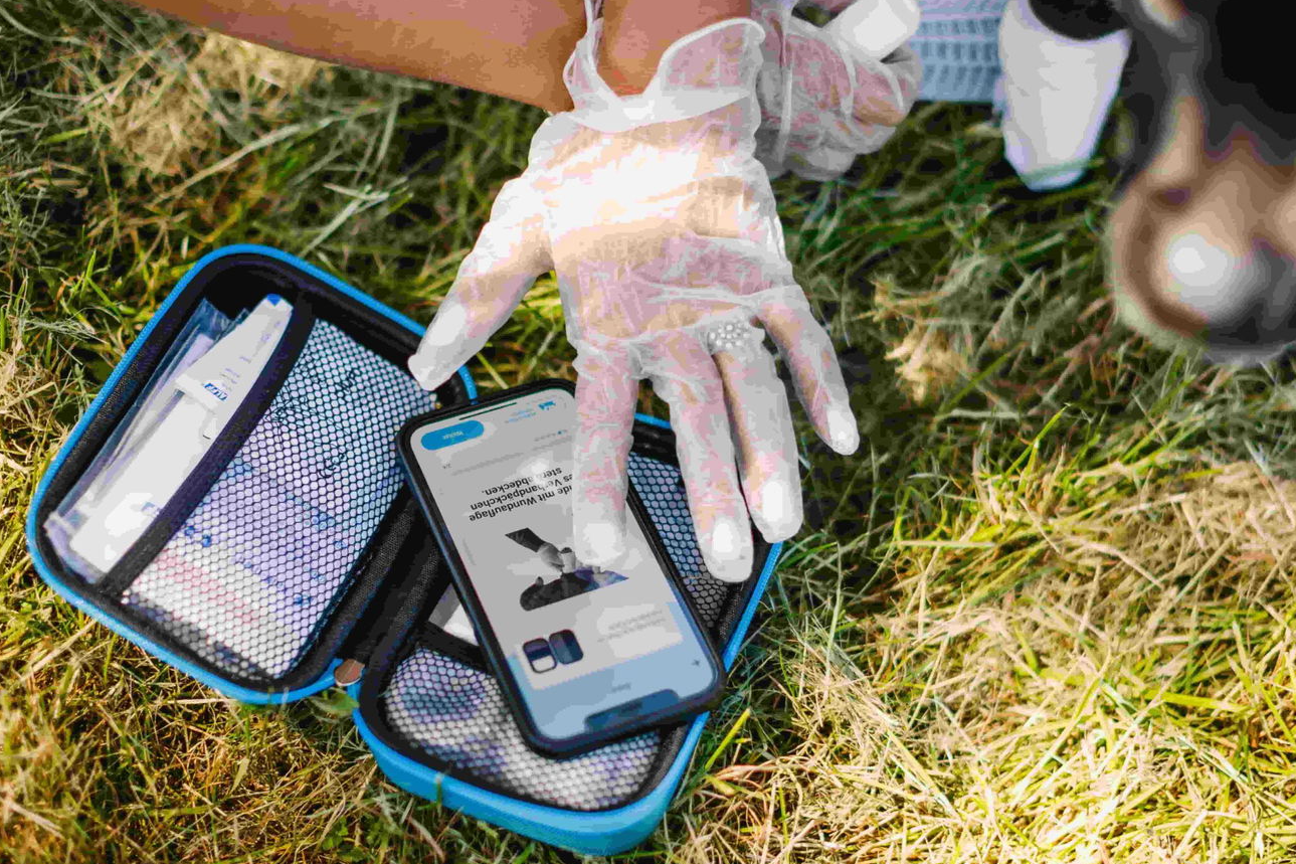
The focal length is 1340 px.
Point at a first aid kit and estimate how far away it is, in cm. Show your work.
Pixel: (329, 542)
Edge pixels: (111, 381), (670, 800)
Size in pixels = √((670 - 111)² + (800 - 381)²) = 699 px
Real size ≈ 25.9 cm
Distance from the camera = focal length · real size / size in pixels = 1340 · 25.9 / 699 = 49.7 cm
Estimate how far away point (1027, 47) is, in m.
0.59
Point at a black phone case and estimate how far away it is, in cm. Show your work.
Pixel: (482, 618)
Edge pixels: (424, 414), (642, 730)
Size in pixels = √((642 - 424)² + (730 - 414)²) = 384 px
Real size ≈ 14.1 cm
Distance from the camera = focal length · real size / size in pixels = 1340 · 14.1 / 384 = 49.2 cm
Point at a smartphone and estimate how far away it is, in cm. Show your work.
Pixel: (540, 582)
Edge pixels: (449, 408), (650, 727)
Size in pixels = √((650 - 449)² + (727 - 408)²) = 377 px
Real size ≈ 14.1 cm
Distance from the camera = focal length · real size / size in pixels = 1340 · 14.1 / 377 = 50.1 cm
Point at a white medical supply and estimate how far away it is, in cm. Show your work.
Pixel: (170, 439)
Edge pixels: (76, 554), (280, 297)
Size in pixels = √((280 - 76)² + (554 - 297)²) = 328 px
Real size ≈ 12.1 cm
Distance from the camera = focal length · real size / size in pixels = 1340 · 12.1 / 328 = 49.4 cm
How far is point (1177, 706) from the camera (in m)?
0.56
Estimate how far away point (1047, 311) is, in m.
0.61
